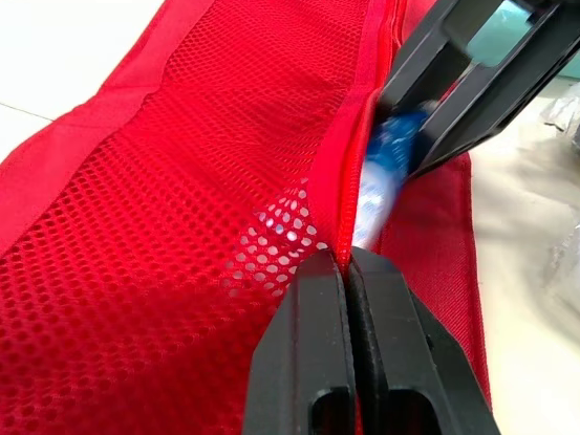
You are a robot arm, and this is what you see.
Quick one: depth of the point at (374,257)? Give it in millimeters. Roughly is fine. 82
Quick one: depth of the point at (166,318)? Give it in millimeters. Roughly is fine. 107
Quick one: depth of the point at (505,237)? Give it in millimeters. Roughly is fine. 155
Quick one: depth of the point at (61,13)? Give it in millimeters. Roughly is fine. 236
